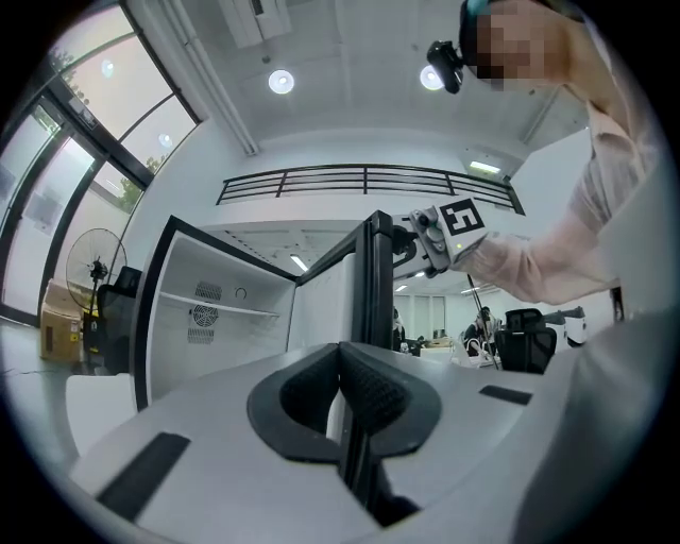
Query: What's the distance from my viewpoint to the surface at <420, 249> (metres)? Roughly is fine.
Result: 0.23 metres
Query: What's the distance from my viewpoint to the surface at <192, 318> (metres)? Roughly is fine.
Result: 0.39 metres
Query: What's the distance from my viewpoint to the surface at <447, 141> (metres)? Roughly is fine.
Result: 2.76 metres
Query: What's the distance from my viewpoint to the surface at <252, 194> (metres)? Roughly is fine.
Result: 2.84 metres
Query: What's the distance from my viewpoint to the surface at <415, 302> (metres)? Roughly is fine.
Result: 6.16 metres
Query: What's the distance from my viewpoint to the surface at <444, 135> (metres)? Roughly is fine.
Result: 2.67 metres
